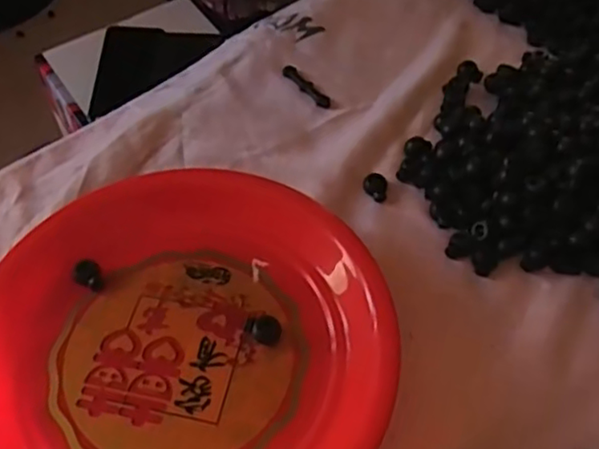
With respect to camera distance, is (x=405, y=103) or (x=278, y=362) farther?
(x=405, y=103)

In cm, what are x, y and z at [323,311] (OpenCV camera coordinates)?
(1.5, 5.6, 40.9)

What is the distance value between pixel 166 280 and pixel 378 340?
0.149 meters

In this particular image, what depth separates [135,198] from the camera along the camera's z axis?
1.432ft

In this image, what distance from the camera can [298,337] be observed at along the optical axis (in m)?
0.403

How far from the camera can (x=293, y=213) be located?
44.0 centimetres

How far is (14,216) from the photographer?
18.07 inches

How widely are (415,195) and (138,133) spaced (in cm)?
22.5

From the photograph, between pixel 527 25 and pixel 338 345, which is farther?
pixel 527 25

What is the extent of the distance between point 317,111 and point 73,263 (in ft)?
0.767

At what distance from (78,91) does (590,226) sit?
1.820 feet

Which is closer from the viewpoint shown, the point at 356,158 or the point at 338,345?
the point at 338,345

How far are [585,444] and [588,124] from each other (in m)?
0.241

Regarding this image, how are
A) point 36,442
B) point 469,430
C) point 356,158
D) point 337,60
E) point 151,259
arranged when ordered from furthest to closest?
point 337,60
point 356,158
point 151,259
point 469,430
point 36,442

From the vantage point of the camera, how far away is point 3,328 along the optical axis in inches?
15.51

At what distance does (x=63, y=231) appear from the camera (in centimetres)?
42.5

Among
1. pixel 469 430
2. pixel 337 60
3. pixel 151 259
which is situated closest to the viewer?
pixel 469 430

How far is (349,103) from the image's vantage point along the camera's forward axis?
1.771 feet

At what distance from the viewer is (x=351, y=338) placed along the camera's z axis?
1.292 feet

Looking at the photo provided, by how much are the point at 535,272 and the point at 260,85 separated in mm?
269

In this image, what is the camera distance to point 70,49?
0.750 metres

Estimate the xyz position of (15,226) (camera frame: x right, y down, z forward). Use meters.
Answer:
(-0.205, 0.001, 0.454)

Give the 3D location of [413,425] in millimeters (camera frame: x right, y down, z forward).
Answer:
(72, 127, 404)
